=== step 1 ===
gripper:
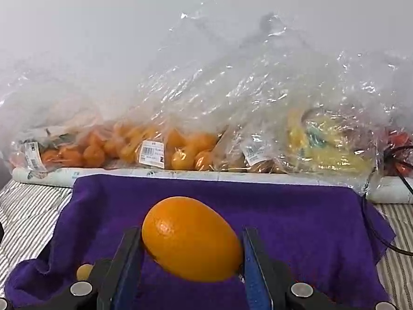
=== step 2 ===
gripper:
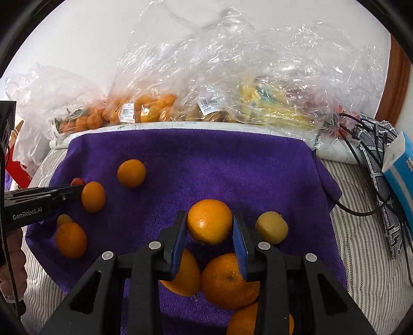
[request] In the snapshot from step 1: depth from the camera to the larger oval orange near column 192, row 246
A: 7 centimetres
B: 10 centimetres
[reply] B: 10 centimetres
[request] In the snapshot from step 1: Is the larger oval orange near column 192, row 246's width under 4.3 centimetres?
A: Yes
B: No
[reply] A: Yes
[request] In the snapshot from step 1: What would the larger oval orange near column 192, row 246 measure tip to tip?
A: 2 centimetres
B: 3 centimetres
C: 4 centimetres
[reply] C: 4 centimetres
